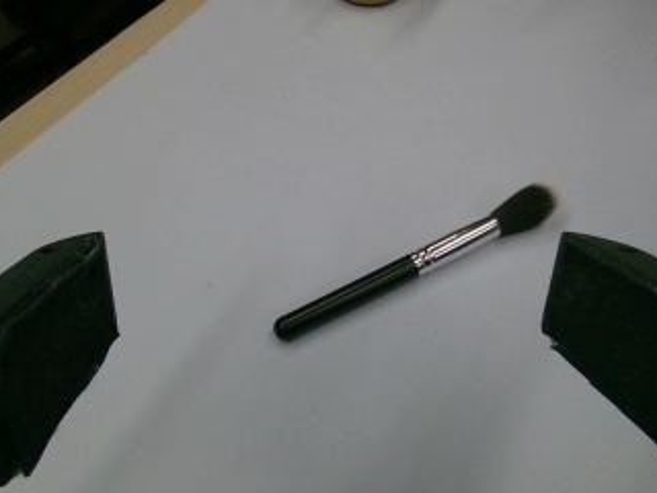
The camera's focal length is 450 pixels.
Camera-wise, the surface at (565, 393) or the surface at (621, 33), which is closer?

The closer one is the surface at (565, 393).

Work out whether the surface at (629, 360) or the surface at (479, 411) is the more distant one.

The surface at (479, 411) is further away.

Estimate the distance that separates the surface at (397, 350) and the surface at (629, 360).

Around 13.2 cm.

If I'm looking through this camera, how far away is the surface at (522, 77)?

Depth: 30.5 cm.

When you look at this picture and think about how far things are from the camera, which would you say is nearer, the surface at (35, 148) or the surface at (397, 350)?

Should be the surface at (397, 350).

